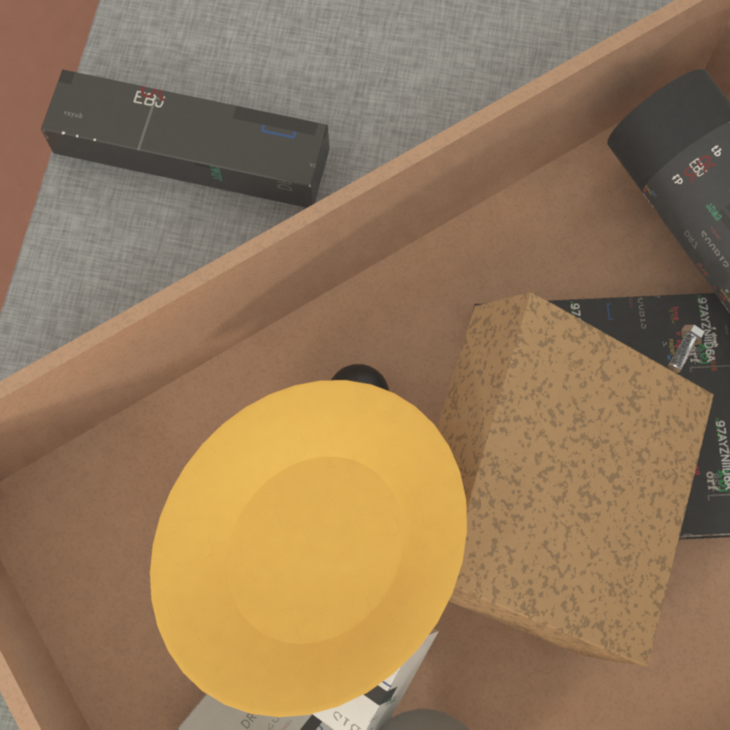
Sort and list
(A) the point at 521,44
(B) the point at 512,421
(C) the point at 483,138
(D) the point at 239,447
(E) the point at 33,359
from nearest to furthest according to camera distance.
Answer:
1. (B) the point at 512,421
2. (D) the point at 239,447
3. (C) the point at 483,138
4. (E) the point at 33,359
5. (A) the point at 521,44

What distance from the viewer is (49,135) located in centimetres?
80.7

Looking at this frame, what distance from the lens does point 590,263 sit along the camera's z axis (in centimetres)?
80.4

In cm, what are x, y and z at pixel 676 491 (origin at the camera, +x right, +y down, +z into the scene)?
(18.0, 7.3, 68.7)

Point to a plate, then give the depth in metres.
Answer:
(308, 548), 0.639 metres

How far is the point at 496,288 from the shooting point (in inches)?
31.42

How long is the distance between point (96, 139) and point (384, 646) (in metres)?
0.407

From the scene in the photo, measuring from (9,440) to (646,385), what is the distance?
1.239 ft

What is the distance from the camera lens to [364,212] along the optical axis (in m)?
0.718

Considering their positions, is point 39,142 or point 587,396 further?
point 39,142

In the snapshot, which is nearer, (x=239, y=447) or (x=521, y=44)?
(x=239, y=447)

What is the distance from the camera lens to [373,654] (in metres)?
0.587

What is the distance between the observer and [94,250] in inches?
31.92

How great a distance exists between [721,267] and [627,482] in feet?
0.506

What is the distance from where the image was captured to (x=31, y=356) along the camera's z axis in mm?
787

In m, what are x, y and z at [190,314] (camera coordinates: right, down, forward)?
(-0.103, -0.030, 0.700)

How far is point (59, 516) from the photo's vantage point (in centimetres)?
75.1

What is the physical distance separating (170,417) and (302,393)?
138mm
